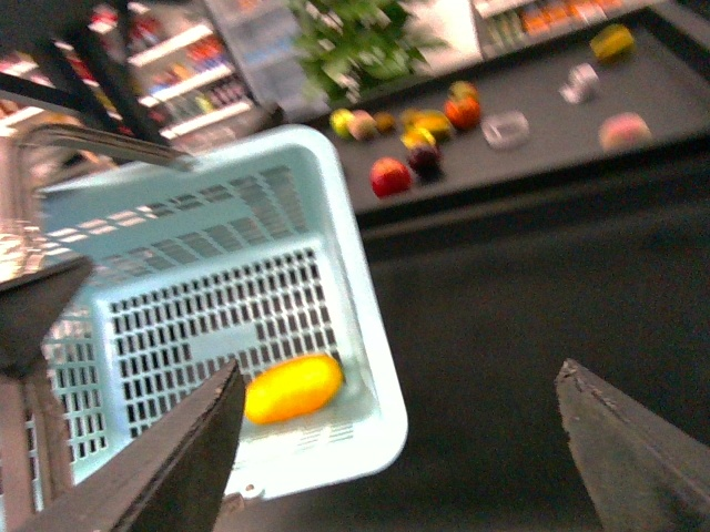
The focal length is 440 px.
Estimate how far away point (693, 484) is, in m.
0.064
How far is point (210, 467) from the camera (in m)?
0.080
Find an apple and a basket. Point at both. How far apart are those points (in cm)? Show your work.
Apple: at (391, 177), depth ≈ 97.5 cm
Basket: at (227, 259), depth ≈ 56.4 cm
Offset across the image ≈ 30.8 cm
Depth offset = 97.5 - 56.4 = 41.1 cm
Distance = sqrt(offset across the image^2 + depth offset^2) = sqrt(30.8^2 + 41.1^2) = 51.4 cm
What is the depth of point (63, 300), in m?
0.258
